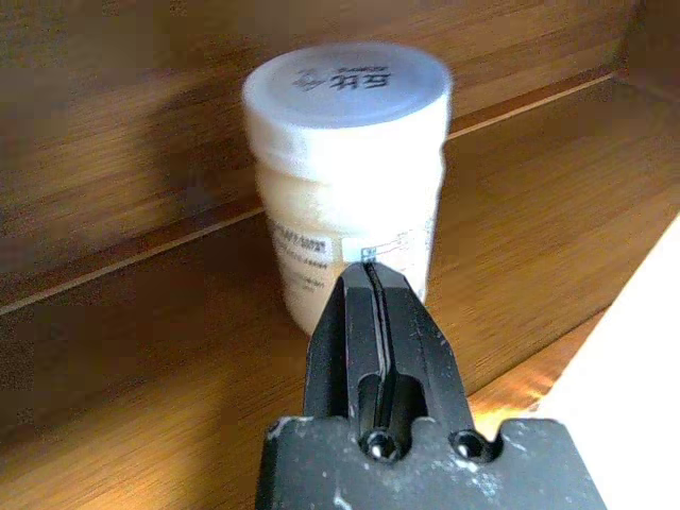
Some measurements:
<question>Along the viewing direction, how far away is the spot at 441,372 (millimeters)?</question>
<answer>Approximately 73 mm</answer>
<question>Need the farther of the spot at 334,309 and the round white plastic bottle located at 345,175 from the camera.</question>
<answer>The round white plastic bottle located at 345,175</answer>
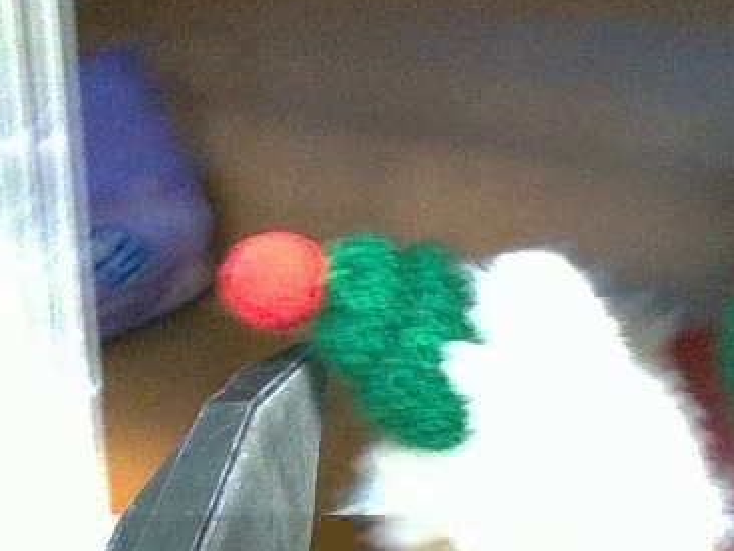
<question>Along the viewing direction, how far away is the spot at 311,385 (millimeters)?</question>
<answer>Approximately 112 mm</answer>
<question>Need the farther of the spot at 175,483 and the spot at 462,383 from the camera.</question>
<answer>The spot at 462,383</answer>
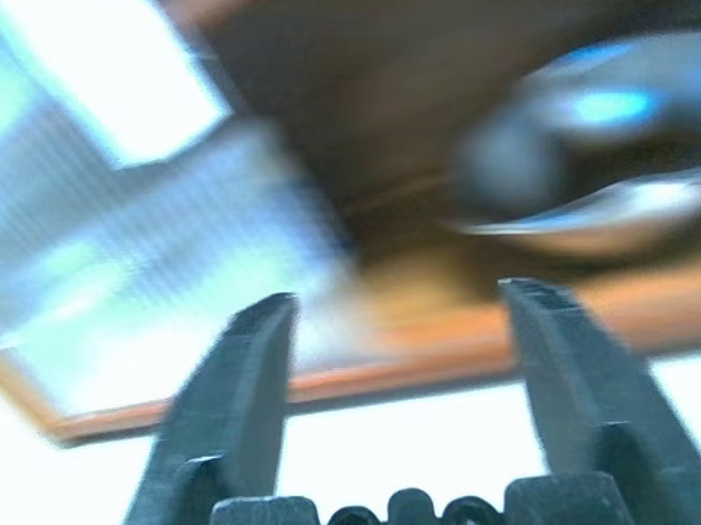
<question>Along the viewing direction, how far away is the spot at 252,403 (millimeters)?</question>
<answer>Approximately 80 mm</answer>
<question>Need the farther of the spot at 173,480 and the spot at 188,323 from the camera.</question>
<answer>The spot at 188,323</answer>
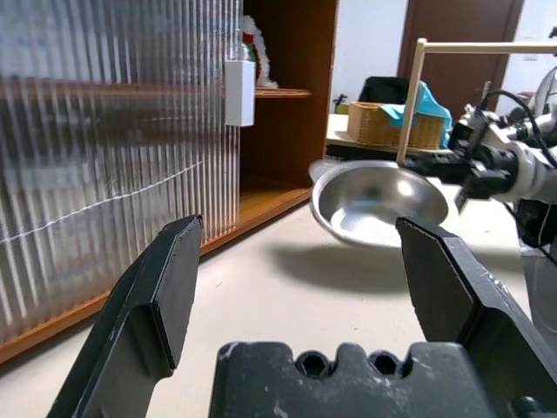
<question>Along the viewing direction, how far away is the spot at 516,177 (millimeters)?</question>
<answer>Approximately 362 mm</answer>
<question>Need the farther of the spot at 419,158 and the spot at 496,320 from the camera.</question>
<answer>The spot at 419,158</answer>
